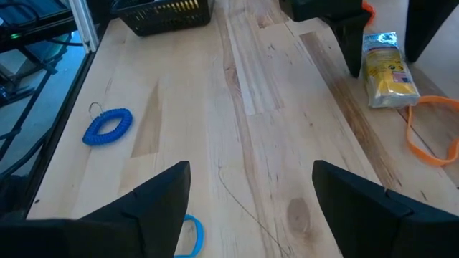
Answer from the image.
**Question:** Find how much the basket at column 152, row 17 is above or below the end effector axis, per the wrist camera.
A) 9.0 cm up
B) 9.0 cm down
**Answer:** A) 9.0 cm up

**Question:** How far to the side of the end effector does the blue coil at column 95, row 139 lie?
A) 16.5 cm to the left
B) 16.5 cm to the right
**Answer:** A) 16.5 cm to the left

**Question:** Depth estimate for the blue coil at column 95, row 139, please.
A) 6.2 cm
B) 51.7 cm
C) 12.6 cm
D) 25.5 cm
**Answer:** D) 25.5 cm

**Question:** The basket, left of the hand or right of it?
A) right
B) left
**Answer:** B) left

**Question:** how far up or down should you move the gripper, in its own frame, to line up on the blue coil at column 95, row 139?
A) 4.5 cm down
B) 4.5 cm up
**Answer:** A) 4.5 cm down

